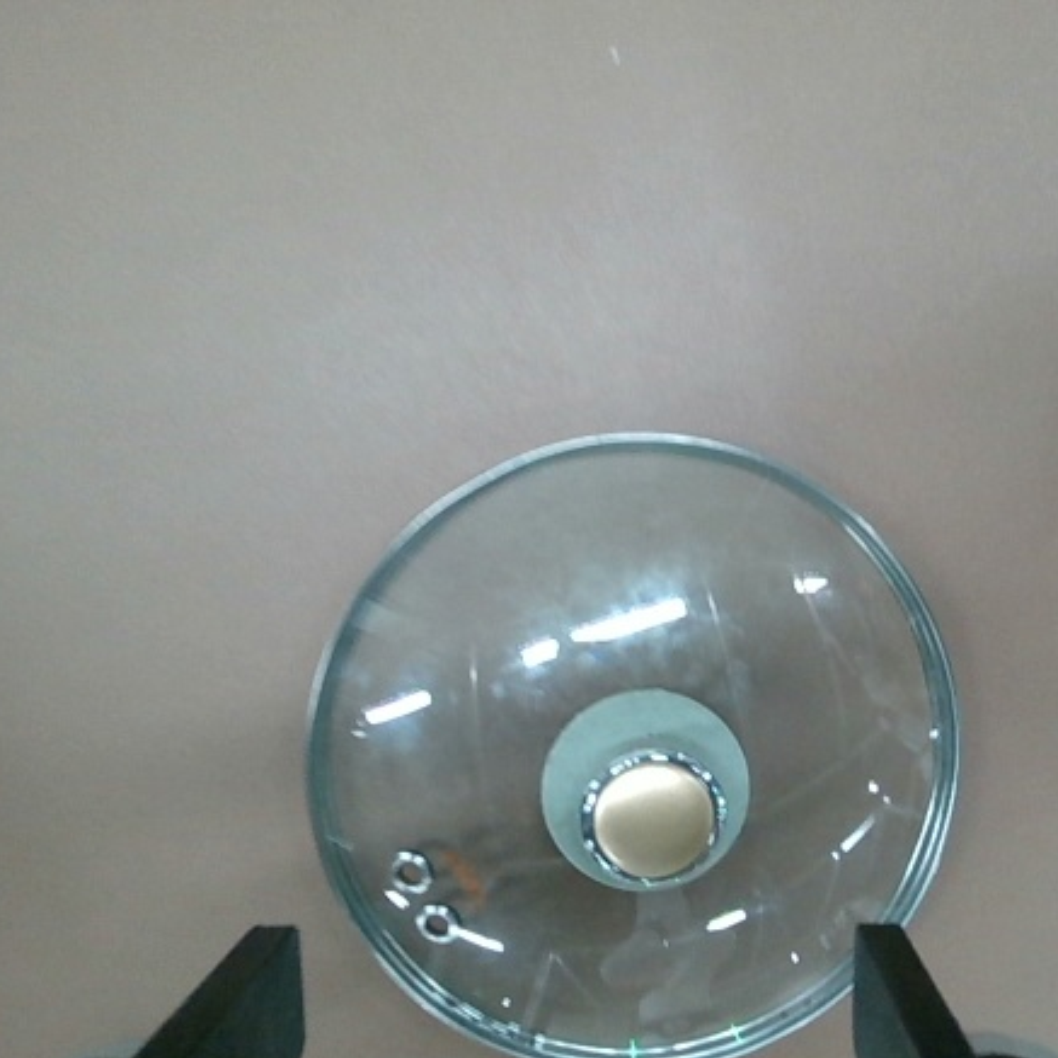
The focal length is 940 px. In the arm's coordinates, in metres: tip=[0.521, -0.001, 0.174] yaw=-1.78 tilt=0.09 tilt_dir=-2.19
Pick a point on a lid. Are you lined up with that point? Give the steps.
Lid: at (635, 708)
Going straight down, the gripper lands at: (574, 751)
Error right in the picture ≈ 0.018 m
Error up in the picture ≈ 0.012 m
Picture right, in the arm's axes = (cos(yaw), sin(yaw)) = (cos(-1.78), sin(-1.78)) = (-0.208, -0.978)
Picture up, in the arm's axes = (-sin(yaw), cos(yaw)) = (0.978, -0.208)
Move = error right × picture right + error up × picture up = 0.018 × (-0.208, -0.978) + 0.012 × (0.978, -0.208) = (0.008, -0.020) m
New position = tip + move = (0.521, -0.001) + (0.008, -0.020) = (0.529, -0.021) m
Length of the move = √(0.008² + (-0.020)²) = 0.022 m
Lined up (within 0.02 m)? 0.022 ≥ 0.02, so no
